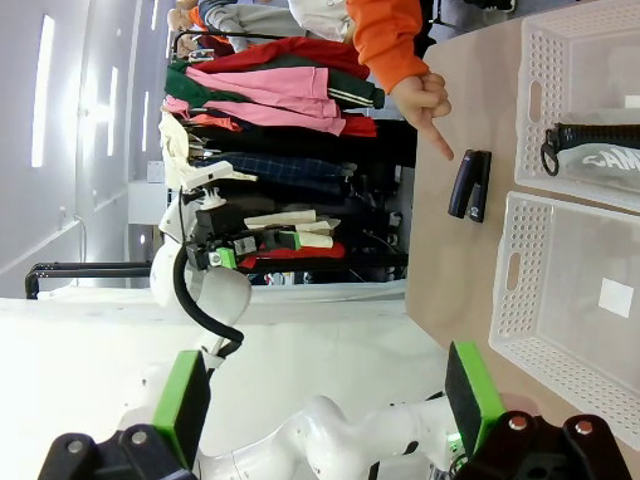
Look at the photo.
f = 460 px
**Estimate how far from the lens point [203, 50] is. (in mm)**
2250

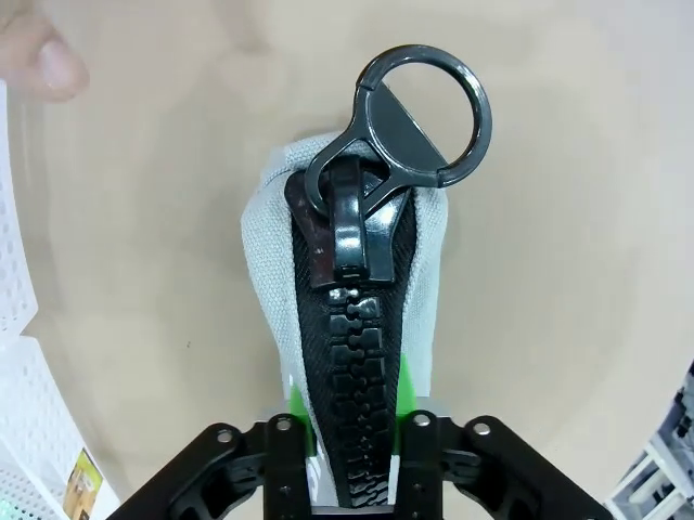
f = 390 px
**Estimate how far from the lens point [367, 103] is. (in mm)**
90

